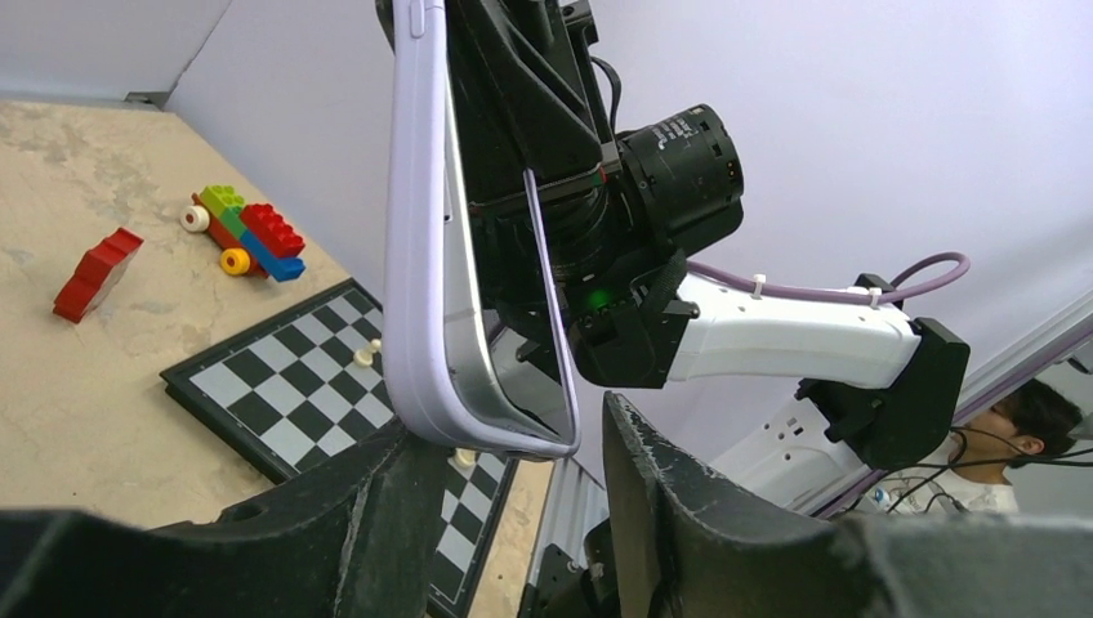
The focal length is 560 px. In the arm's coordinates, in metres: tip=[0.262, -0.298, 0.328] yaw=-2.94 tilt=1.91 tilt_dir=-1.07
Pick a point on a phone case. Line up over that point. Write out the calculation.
Phone case: pixel (419, 259)
Where the gripper would land: below the image
Gap right in the image ≈ -0.045 m
Gap up in the image ≈ -0.038 m, ignoring height (the point only appears above the landing spot because of the viewpoint)
Image right, in the arm's axes = (cos(yaw), sin(yaw)) = (cos(-2.94), sin(-2.94)) = (-0.980, -0.200)
Image up, in the arm's axes = (-sin(yaw), cos(yaw)) = (0.200, -0.980)
Move = gap right × image right + gap up × image up = -0.045 × (-0.980, -0.200) + (-0.038) × (0.200, -0.980) = (0.036, 0.046) m
Goal = tip + move = (0.262, -0.298) + (0.036, 0.046) = (0.298, -0.252) m
Distance to move = √(0.036² + 0.046²) = 0.058 m
Lined up already (within 0.02 m)? 0.058 ≥ 0.02, so no
